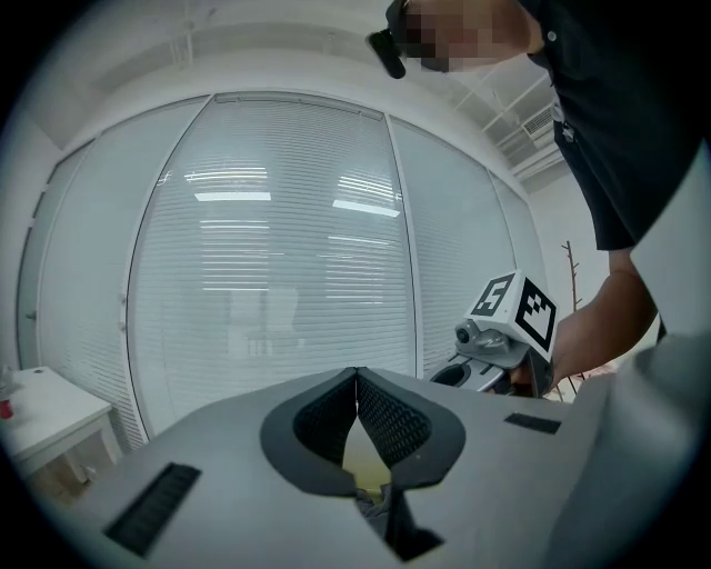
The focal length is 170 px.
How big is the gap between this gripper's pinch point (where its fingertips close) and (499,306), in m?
0.128

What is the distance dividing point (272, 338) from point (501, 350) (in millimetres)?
527

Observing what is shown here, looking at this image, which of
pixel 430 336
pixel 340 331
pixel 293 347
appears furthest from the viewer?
pixel 430 336

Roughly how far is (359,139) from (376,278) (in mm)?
708

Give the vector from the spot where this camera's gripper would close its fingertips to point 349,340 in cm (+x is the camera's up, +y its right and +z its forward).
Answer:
(-12.4, -3.4, 42.6)

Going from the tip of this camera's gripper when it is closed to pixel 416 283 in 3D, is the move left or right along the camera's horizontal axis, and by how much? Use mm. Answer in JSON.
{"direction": "right", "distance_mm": 225}

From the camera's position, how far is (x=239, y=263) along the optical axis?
1.503 ft

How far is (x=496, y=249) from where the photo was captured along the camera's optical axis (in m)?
0.913

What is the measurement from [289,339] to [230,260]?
12.20 inches

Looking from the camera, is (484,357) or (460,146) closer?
(484,357)

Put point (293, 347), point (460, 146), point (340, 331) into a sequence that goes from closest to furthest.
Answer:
1. point (293, 347)
2. point (340, 331)
3. point (460, 146)

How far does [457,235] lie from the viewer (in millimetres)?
780

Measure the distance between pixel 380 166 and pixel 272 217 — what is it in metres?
0.544

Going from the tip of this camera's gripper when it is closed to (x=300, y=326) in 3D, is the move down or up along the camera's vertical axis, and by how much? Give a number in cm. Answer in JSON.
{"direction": "down", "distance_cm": 6.9}

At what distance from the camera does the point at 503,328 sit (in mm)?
115

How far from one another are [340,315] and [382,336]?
170 mm

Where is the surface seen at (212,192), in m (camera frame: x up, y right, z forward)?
(0.338, -0.518, 0.444)

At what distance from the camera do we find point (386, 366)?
562 millimetres

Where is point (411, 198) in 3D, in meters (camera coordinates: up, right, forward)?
(0.411, 0.253, 0.707)

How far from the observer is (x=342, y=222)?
0.583 metres

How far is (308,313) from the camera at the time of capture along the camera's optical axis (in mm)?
507

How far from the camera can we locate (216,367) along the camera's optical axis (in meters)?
0.394

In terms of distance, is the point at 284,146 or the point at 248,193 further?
the point at 284,146

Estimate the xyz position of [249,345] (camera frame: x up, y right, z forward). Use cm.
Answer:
(-17.6, -32.4, 43.9)

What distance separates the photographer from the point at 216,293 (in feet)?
1.393

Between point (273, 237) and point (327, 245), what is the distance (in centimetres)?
17.8

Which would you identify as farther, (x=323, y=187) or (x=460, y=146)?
(x=460, y=146)
